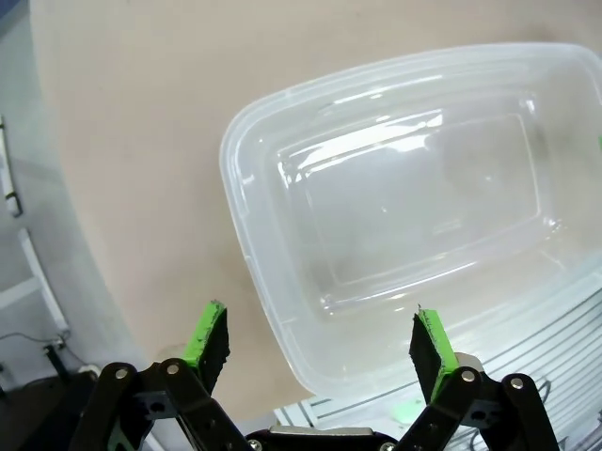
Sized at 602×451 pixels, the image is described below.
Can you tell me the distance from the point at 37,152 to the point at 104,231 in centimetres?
124.4

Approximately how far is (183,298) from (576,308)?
1.579ft

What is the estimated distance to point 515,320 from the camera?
327 millimetres

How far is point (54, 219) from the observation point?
114.4 centimetres

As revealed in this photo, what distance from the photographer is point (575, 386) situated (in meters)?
0.384

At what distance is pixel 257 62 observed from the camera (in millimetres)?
276

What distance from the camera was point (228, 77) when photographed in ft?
0.912

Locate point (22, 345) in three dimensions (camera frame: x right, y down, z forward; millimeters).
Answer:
(-1402, 578, 1227)

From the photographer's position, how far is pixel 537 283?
1.046 ft

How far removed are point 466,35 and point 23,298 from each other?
70.47 inches

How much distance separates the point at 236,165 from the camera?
0.292 metres

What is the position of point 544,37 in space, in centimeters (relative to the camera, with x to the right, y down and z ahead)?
(27.6, -22.0, 27.0)

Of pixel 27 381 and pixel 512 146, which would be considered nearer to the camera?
pixel 512 146

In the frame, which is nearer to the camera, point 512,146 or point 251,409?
point 512,146

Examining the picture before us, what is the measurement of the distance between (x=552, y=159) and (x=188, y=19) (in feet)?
1.311

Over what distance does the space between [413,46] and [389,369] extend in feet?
1.065

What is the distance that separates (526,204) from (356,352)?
0.235m

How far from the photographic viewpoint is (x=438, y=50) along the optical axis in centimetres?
27.6

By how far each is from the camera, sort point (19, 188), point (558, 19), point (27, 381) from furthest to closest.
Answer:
point (27, 381) > point (19, 188) > point (558, 19)

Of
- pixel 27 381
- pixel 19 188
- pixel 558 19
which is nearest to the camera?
pixel 558 19

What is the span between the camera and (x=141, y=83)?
276 mm

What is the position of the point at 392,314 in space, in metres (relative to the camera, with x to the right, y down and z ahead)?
(0.089, 0.082, 0.319)

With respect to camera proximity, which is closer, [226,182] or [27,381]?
[226,182]
